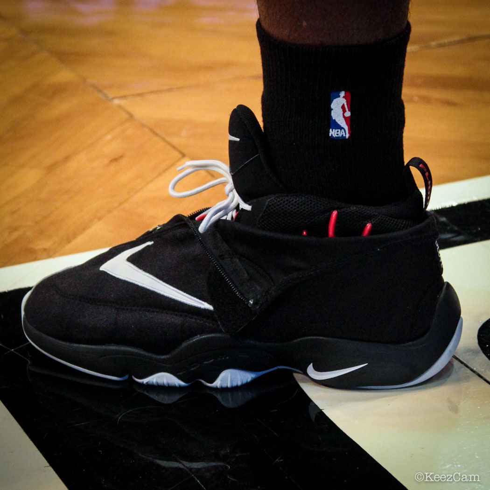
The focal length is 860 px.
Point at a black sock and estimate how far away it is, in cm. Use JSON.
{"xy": [327, 127], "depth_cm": 60.4}
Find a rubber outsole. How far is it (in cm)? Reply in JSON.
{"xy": [271, 356], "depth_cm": 66.1}
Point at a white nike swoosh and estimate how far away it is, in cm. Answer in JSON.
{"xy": [147, 278], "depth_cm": 67.2}
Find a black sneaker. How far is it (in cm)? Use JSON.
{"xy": [260, 288], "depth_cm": 63.7}
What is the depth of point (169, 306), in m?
0.665
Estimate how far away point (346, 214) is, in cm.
61.0
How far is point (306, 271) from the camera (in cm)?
62.1
